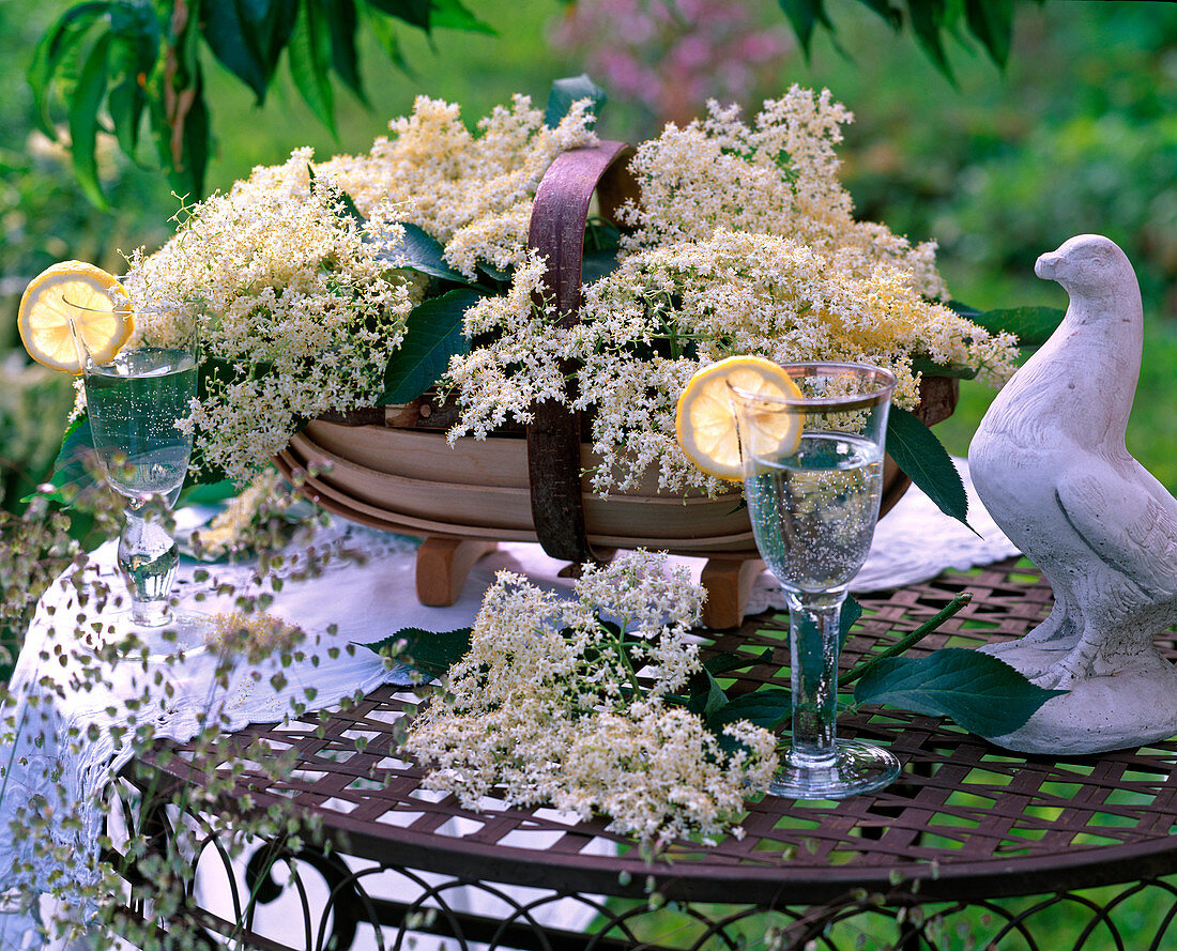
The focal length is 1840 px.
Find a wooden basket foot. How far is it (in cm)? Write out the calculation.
Location: (446, 567)
Opposite edges: (418, 599), (471, 539)
Apparent span = sqrt((471 - 418)^2 + (599 - 539)^2) = 80 px
True span ≈ 4.7 cm
Distance from the camera = focal length * true span / apparent span = 1840 * 4.7 / 80 = 108.1 cm
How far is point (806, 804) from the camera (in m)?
0.845
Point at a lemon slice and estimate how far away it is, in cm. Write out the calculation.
Location: (719, 414)
Opposite edges: (683, 449), (788, 374)
Apparent span = sqrt((788 - 683)^2 + (449 - 374)^2) = 129 px
True span ≈ 6.0 cm
Distance from the camera = focal length * true span / apparent span = 1840 * 6.0 / 129 = 85.6 cm
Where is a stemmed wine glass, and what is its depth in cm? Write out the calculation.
Location: (816, 550)
Opposite edges: (813, 363), (824, 797)
Apparent span = sqrt((824 - 813)^2 + (797 - 363)^2) = 434 px
True span ≈ 19.3 cm
Distance from the camera = focal length * true span / apparent span = 1840 * 19.3 / 434 = 81.8 cm
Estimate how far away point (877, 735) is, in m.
0.909
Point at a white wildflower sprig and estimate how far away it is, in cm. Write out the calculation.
Location: (590, 706)
Opposite edges: (452, 668), (774, 763)
Apparent span = sqrt((774 - 452)^2 + (763 - 668)^2) = 336 px
True span ≈ 15.5 cm
Distance from the camera = focal length * true span / apparent span = 1840 * 15.5 / 336 = 84.9 cm
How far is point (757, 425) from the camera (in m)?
0.808
